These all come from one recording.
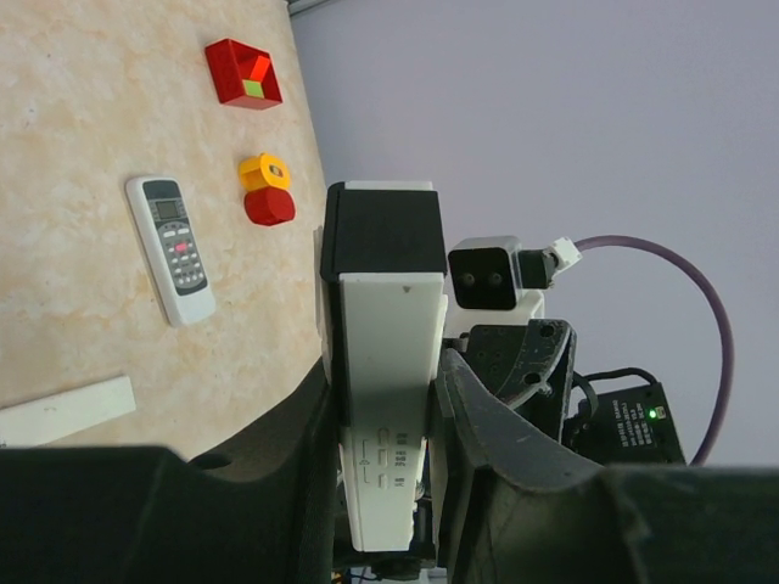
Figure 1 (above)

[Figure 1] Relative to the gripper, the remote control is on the left.
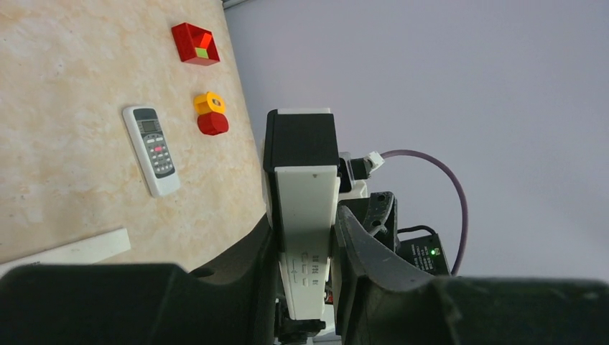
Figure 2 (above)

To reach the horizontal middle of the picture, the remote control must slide right.
